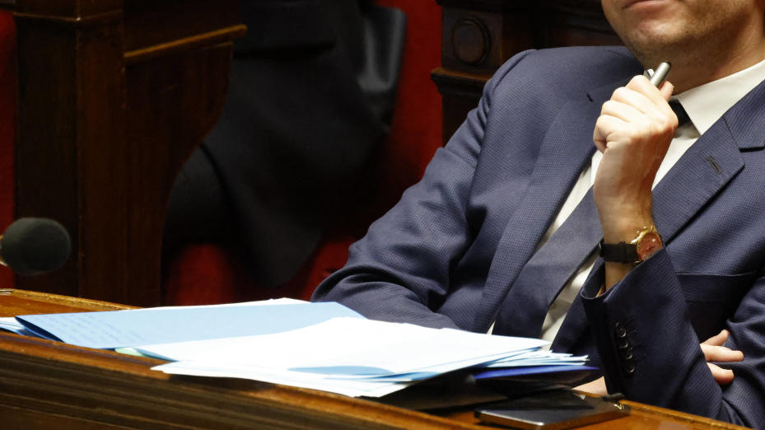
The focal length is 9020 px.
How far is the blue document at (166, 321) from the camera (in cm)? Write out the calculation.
Edges: (38, 334), (360, 315)
Actual size ≈ 26.6 cm
Size in the image = sqrt((360 - 38)^2 + (334 - 315)^2) = 323 px
Depth = focal length * actual size / size in the image = 9020 * 26.6 / 323 = 742.8 cm
